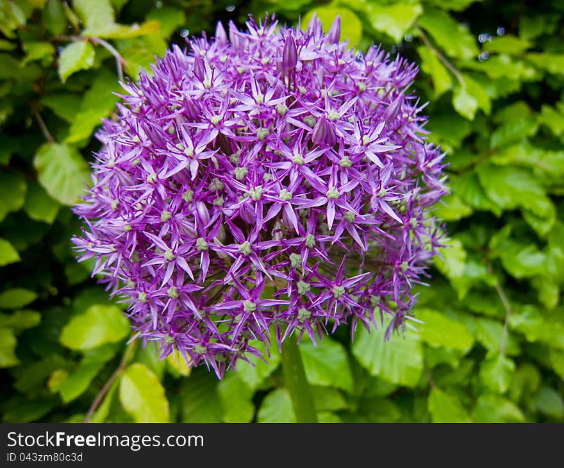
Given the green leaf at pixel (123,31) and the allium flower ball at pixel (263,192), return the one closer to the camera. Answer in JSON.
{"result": "allium flower ball"}
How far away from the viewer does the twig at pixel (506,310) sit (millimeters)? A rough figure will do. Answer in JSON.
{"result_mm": 278}
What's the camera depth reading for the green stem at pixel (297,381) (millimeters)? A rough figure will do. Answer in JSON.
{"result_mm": 182}
